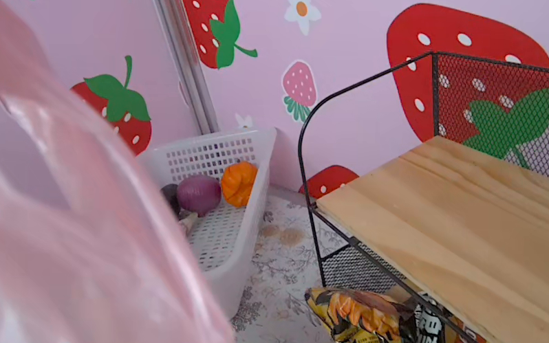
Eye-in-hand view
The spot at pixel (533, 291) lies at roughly 30.3 centimetres from the camera.
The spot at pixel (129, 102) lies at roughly 78.7 centimetres from the camera.
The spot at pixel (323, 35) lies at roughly 61.9 centimetres from the camera.
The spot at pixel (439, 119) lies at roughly 55.6 centimetres from the camera.
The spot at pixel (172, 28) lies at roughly 80.1 centimetres from the camera.
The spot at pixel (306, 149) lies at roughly 75.0 centimetres from the camera.
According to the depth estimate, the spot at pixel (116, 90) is 76.8 centimetres from the camera.
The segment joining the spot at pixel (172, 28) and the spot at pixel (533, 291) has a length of 67.7 centimetres.
